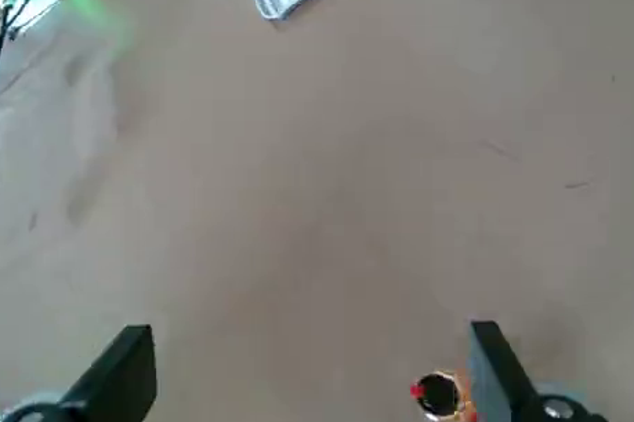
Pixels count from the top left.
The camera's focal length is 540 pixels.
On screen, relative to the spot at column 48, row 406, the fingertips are higher.
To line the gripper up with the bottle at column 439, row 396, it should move 0.06 metres to the right and 0.12 metres down.
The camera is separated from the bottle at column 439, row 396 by 0.32 metres.
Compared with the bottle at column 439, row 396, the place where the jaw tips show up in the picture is higher.
